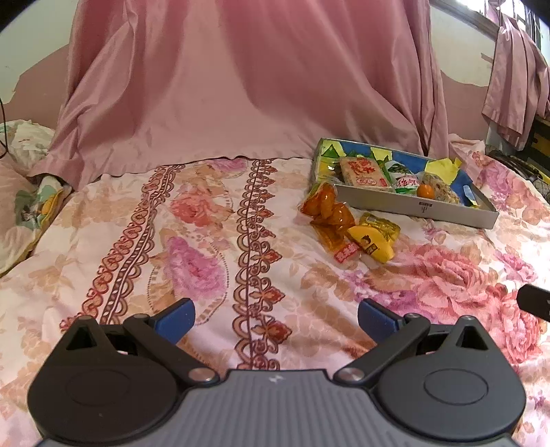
How far is point 474,210 to point 489,216? (in inches) -> 1.6 inches
Compute the depth of point 264,275 in camera coordinates. (in inches) -> 10.6 inches
I want to know how far point 436,47 is from the camera. (in inches) -> 19.5 inches
